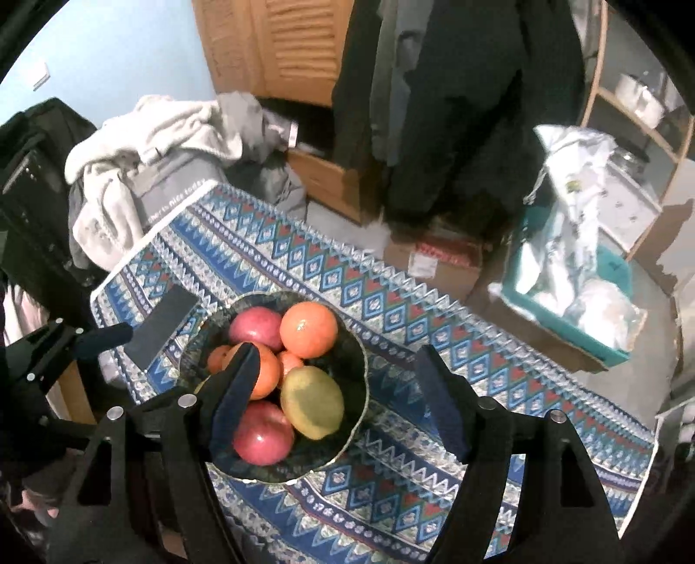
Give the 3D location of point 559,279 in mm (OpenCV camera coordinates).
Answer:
(424, -3, 378)

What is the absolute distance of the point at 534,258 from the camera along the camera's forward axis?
43.5 cm

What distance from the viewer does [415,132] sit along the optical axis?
1.308ft

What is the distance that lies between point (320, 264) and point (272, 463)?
11.13 inches

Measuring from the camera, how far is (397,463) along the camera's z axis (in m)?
0.244

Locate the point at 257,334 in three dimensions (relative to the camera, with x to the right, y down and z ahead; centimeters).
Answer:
(-9.3, 6.4, 30.4)

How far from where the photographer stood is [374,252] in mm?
889

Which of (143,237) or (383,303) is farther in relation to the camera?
(143,237)

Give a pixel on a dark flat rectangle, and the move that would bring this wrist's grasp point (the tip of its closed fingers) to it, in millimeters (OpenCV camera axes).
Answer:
(162, 323), offset (-285, 34, 240)

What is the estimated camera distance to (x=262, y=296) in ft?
1.171

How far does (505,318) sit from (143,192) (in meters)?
0.770

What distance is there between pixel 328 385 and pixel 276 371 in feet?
0.190

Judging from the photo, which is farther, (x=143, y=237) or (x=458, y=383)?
(x=143, y=237)

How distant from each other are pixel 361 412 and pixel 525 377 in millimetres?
230

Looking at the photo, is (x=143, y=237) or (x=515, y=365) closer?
(x=515, y=365)

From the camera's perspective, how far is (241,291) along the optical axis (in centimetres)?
41.2

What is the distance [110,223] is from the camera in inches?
15.28

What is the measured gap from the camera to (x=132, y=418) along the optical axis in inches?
2.40
